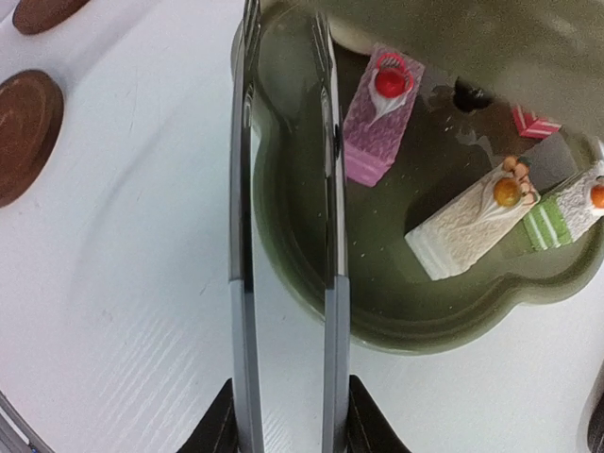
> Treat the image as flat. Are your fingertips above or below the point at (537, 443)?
Above.
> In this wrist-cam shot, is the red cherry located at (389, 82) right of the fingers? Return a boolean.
True
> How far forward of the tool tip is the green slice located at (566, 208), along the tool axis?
5.7 centimetres.
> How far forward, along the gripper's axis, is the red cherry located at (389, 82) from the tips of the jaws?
8.3 centimetres.
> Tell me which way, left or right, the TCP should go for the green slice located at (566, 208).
Right.
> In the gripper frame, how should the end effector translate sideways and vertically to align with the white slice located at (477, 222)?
8.0 centimetres right, then 3.4 centimetres up.
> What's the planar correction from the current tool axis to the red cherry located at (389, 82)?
4.3 centimetres right, then 8.8 centimetres up.
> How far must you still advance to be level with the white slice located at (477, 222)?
5.2 centimetres.
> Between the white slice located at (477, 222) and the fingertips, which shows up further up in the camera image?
The white slice located at (477, 222).
